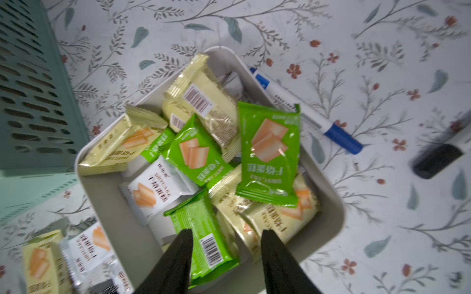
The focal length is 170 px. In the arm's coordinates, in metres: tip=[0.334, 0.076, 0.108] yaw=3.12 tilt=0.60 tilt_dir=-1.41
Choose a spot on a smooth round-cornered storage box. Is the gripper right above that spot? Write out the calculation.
Smooth round-cornered storage box: pixel (109, 208)
Where the gripper would land: (238, 206)
Offset right in the picture ≈ -0.130 m
Offset up in the picture ≈ -0.003 m
Picture right, in the arm's axes = (cos(yaw), sin(yaw)) = (cos(3.12), sin(3.12)) = (-1.000, 0.022)
Picture up, in the arm's axes = (-sin(yaw), cos(yaw)) = (-0.022, -1.000)
Move = offset right × picture right + offset up × picture up = -0.130 × (-1.000, 0.022) + (-0.003) × (-0.022, -1.000) = (0.130, 0.000) m
New position = tip + move = (0.334, 0.076) + (0.130, 0.000) = (0.464, 0.076) m
Distance to move = √(0.130² + 0.000²) = 0.130 m
Lined up (within 0.02 m)? 0.130 ≥ 0.02, so no
